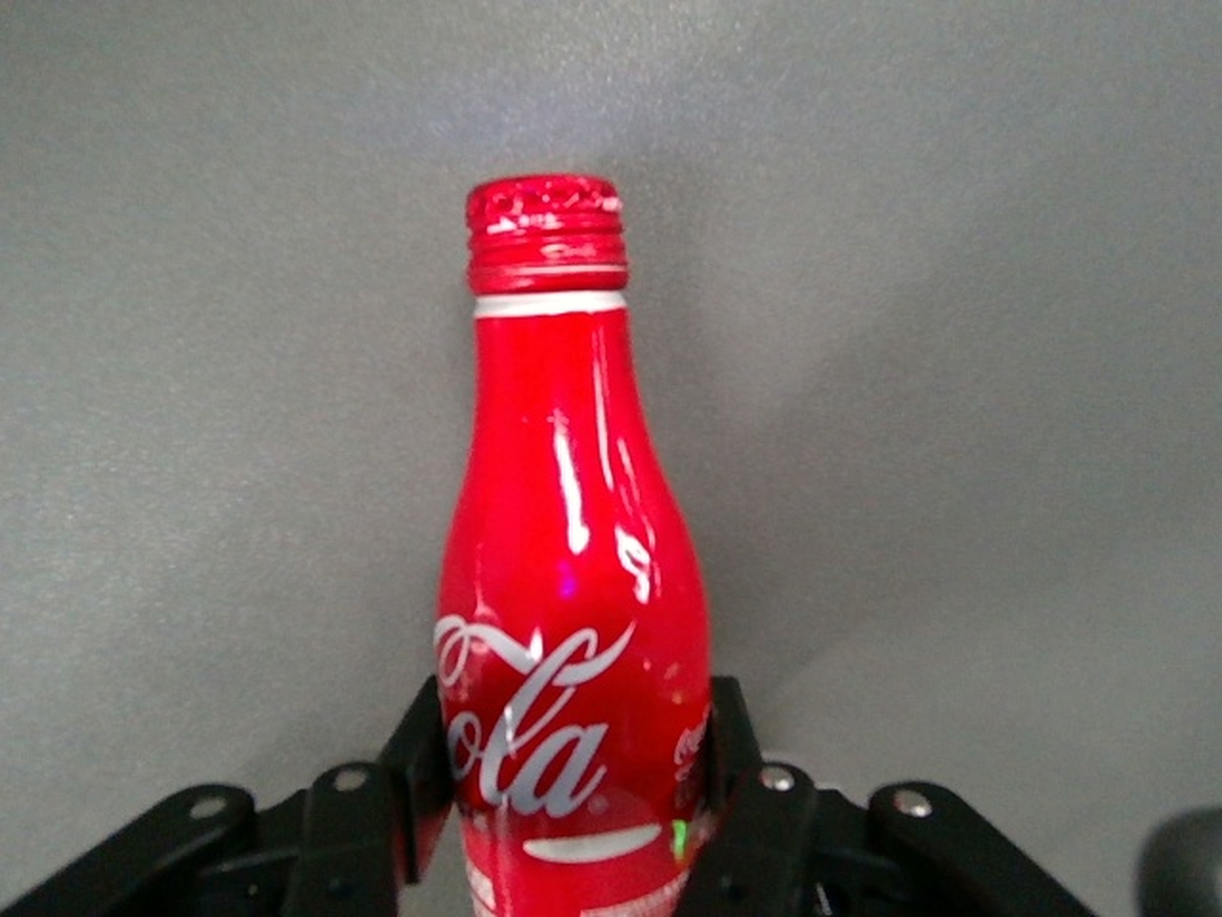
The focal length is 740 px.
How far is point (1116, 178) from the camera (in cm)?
16.6
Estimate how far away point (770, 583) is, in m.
0.17
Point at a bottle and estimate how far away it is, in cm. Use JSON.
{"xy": [569, 635], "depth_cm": 11.6}
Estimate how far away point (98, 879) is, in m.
0.09
